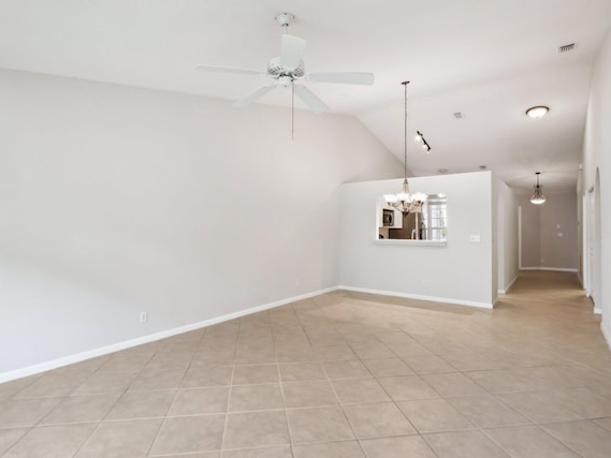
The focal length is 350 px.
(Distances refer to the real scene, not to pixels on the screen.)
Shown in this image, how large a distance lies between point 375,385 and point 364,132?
6.12 m

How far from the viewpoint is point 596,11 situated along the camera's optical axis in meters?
3.41

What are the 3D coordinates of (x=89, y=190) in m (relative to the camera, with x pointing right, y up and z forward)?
(-2.34, 0.42, 3.73)

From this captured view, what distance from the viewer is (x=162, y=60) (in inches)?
143

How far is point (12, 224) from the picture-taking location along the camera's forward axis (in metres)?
3.26

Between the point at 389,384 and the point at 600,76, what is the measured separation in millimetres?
4543

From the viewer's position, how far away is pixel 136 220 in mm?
4098

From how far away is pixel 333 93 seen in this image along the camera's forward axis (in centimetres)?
559

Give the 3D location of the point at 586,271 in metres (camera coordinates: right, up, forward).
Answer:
(5.72, -0.87, 7.06)

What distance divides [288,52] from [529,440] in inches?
124

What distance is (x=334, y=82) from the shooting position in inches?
120

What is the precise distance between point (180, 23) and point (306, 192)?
379cm

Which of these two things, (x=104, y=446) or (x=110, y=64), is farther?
(x=110, y=64)

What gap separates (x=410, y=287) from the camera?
21.4ft

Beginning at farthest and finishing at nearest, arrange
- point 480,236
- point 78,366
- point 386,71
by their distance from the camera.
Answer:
point 480,236
point 386,71
point 78,366

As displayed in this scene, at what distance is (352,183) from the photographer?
7.19 meters

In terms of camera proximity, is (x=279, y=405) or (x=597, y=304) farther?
(x=597, y=304)

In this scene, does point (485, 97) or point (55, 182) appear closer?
point (55, 182)

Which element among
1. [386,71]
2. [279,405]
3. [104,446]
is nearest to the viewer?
[104,446]

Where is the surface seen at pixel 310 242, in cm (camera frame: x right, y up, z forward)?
(10, -26, 659)

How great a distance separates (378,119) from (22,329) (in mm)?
6859

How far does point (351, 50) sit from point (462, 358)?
3556 mm

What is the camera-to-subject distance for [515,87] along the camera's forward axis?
5462 mm
